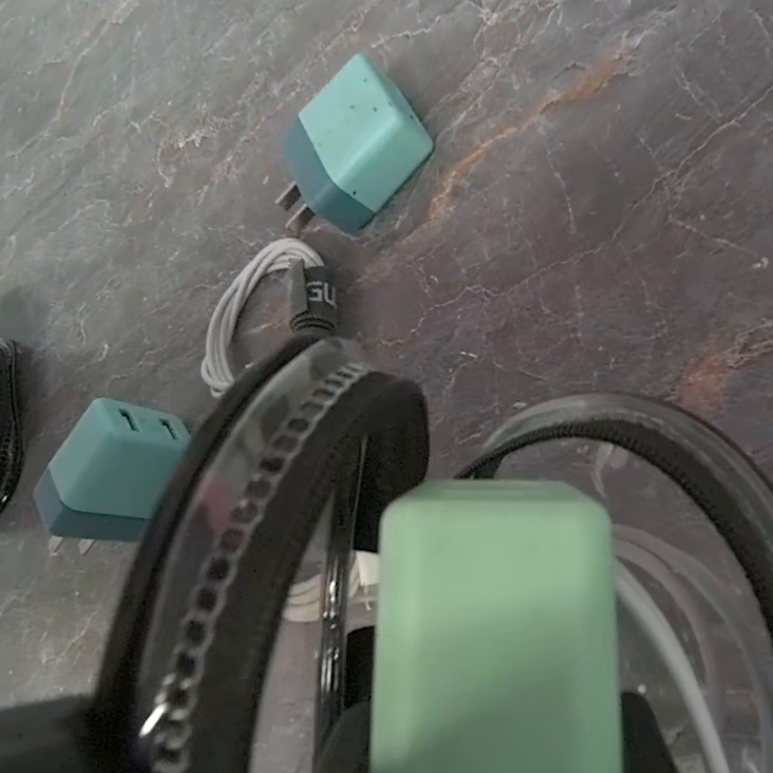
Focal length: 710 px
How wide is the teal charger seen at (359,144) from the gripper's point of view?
about 5.1 cm
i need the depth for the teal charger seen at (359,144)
about 24.3 cm
